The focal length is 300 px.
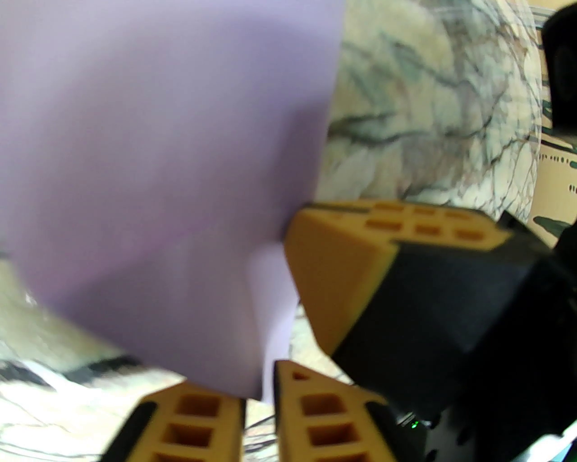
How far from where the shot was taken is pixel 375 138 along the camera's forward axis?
10.5 cm

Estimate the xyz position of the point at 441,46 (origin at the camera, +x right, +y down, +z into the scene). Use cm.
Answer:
(9.1, -8.9, 11.0)

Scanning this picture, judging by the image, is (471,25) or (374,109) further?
(471,25)

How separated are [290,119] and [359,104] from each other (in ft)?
0.10

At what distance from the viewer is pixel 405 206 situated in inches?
3.47

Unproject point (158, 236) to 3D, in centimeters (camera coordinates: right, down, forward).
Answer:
(-2.7, 0.4, 7.7)

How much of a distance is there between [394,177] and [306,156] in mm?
49

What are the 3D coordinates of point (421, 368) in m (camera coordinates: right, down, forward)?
(0.040, 0.037, 0.060)

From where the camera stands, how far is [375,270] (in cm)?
6.0

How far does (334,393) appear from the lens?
0.218 feet

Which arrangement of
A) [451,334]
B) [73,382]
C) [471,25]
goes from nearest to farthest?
[451,334] → [73,382] → [471,25]

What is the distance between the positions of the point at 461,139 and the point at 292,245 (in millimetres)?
131

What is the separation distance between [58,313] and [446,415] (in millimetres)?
121

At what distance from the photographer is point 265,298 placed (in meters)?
0.10

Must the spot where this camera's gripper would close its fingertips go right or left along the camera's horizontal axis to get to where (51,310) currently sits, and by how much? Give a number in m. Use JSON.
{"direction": "left", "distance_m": 0.055}

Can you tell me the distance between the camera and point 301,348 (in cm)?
12.4

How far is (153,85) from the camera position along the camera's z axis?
0.06 m

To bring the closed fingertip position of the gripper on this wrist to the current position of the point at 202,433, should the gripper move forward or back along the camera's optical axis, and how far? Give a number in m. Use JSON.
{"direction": "back", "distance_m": 0.036}

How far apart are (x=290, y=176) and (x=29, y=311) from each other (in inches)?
3.56

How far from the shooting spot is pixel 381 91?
3.89 inches

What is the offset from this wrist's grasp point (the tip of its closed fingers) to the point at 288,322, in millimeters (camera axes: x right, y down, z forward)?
(16, -6, 21)

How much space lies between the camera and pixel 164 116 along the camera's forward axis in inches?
2.66

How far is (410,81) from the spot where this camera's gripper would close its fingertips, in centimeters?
12.7

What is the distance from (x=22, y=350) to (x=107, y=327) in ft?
0.11

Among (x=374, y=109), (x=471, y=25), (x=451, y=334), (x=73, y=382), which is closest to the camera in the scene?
(x=451, y=334)

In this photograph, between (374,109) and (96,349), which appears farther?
(374,109)

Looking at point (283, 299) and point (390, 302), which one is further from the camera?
point (283, 299)
